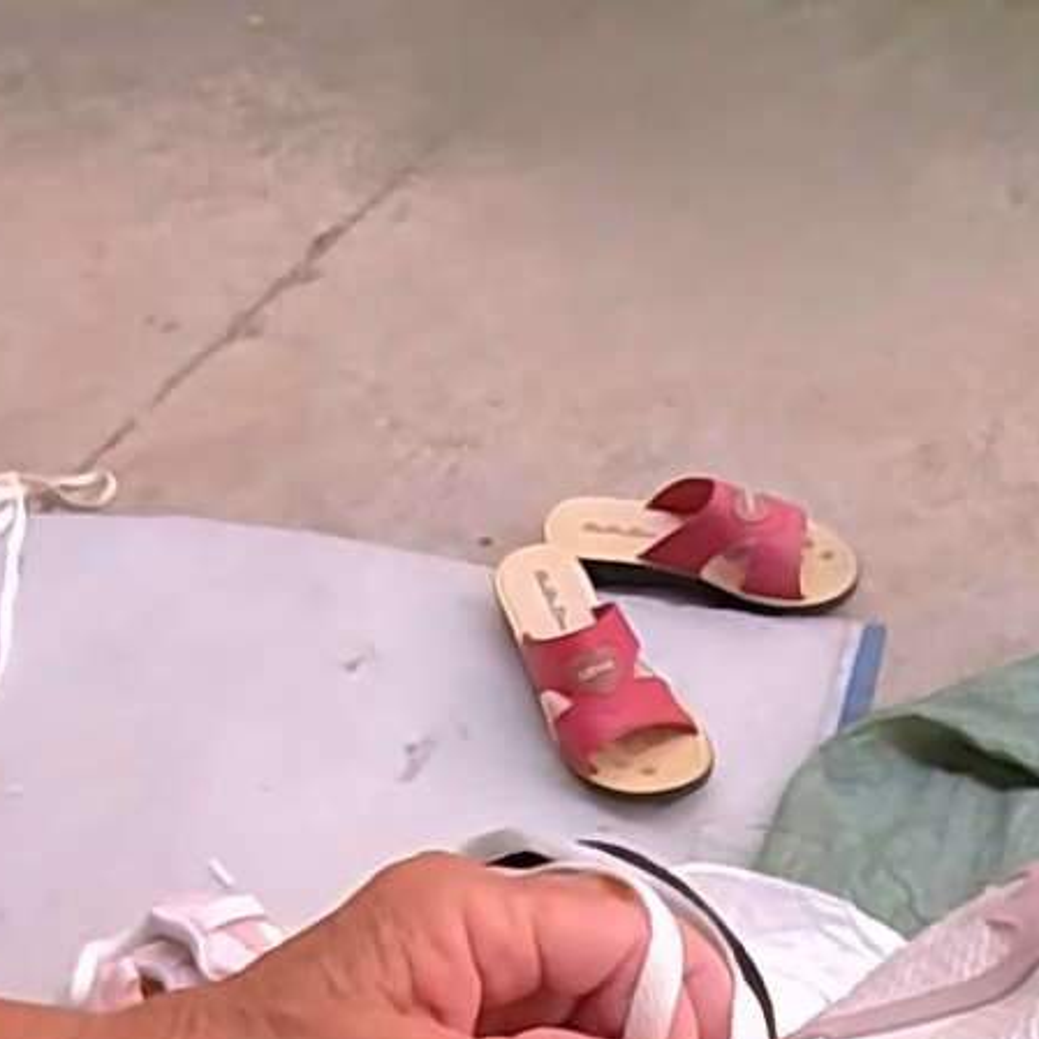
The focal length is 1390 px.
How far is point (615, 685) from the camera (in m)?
0.906
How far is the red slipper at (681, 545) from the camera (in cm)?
101.3
